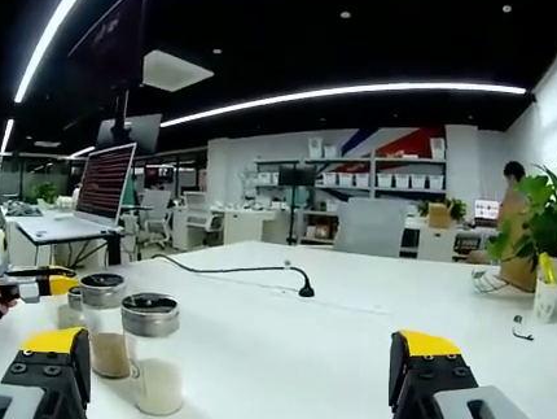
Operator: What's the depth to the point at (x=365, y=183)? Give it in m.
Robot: Estimated at 5.083 metres.
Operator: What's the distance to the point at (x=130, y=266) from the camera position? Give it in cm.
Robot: About 73.1 centimetres from the camera.
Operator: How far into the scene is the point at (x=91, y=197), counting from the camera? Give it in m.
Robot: That's 0.760 metres.
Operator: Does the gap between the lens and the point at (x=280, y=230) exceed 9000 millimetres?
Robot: no
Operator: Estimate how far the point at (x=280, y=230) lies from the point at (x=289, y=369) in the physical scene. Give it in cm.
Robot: The distance is about 421.3 centimetres.
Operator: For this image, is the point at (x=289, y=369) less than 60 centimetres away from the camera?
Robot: yes
